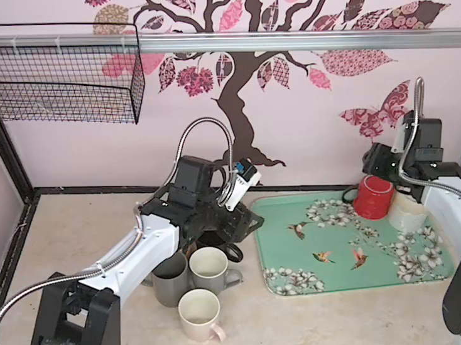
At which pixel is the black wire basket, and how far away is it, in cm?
(104, 64), 95.4 cm
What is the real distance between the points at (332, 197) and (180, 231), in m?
0.630
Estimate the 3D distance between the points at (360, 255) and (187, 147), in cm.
55.3
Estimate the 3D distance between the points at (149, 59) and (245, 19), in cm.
22.4
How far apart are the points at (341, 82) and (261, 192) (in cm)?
35.0
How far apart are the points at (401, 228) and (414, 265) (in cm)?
11.3
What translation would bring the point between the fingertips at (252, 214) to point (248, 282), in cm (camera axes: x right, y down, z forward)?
-0.3, 15.1, 11.7
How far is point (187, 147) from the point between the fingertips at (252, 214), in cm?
24.2
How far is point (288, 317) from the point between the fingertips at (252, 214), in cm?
24.3
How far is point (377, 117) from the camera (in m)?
1.143
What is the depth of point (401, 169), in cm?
79.3
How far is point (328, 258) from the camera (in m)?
1.085
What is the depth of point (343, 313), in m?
0.998
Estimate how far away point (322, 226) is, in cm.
114.7
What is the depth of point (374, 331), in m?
0.972
